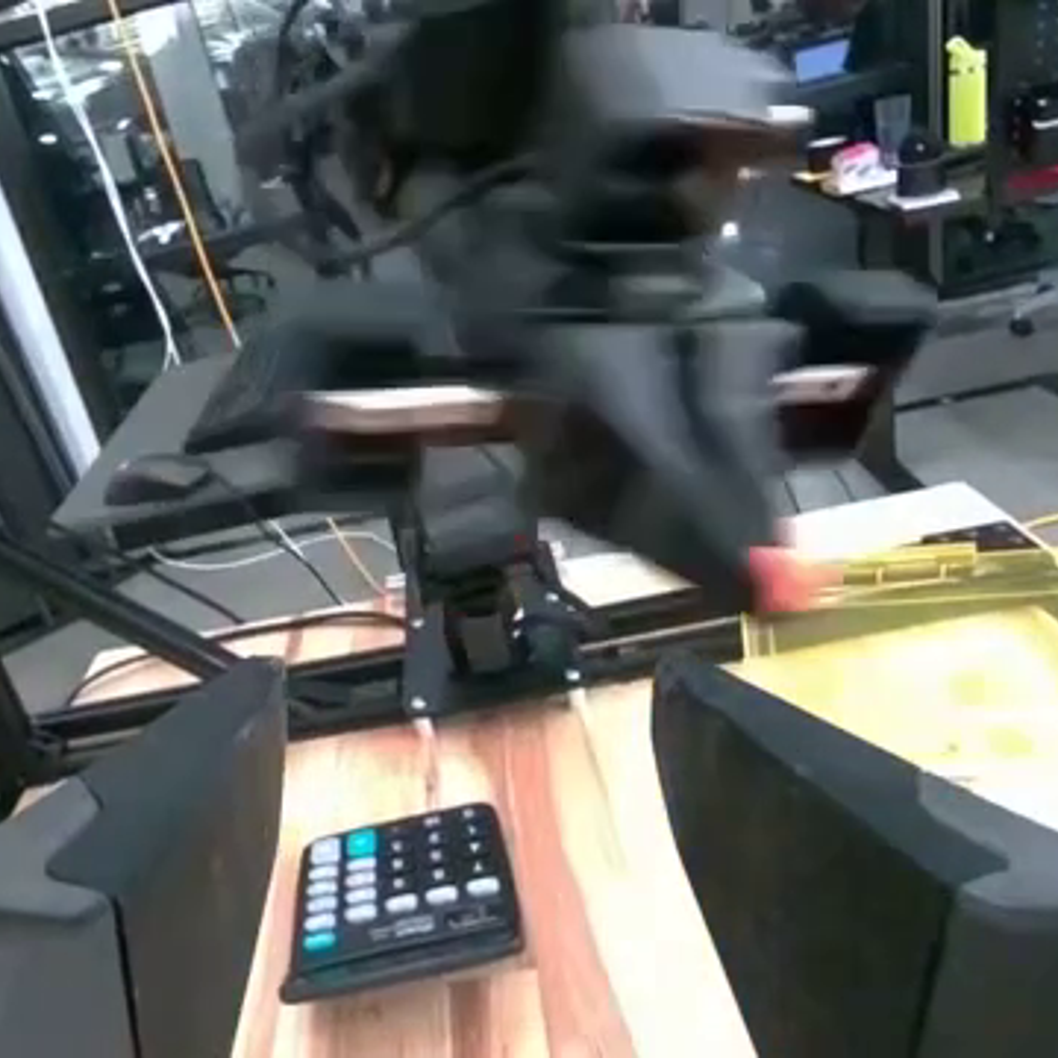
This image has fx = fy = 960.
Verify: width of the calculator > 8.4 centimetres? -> yes
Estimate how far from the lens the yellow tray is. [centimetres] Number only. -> 56.4
